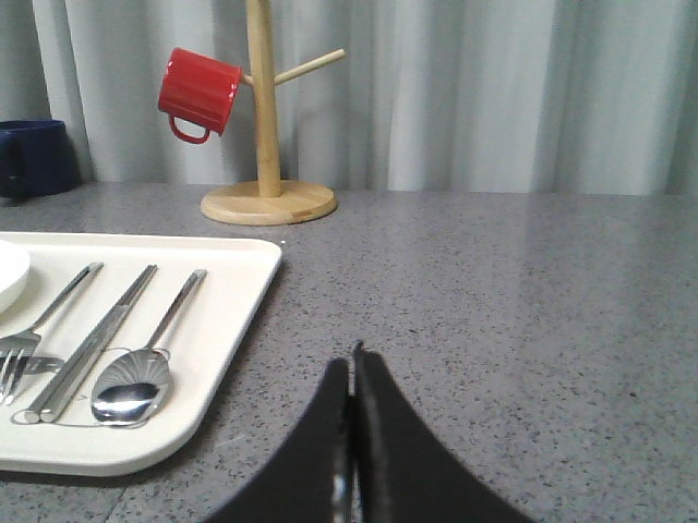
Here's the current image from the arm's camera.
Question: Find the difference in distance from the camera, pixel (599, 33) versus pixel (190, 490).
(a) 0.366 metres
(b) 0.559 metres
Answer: a

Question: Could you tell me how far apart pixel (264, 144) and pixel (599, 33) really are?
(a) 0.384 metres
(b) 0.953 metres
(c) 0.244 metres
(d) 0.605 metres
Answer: a

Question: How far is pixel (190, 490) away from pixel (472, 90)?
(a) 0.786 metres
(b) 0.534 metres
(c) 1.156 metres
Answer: b

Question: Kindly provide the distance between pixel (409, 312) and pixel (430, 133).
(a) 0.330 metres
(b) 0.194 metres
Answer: a

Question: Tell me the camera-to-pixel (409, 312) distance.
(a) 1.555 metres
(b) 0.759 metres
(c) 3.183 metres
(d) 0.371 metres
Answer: d

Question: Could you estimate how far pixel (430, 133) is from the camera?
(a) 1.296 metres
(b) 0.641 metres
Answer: b

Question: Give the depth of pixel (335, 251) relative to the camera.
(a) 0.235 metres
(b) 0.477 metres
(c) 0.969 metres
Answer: b

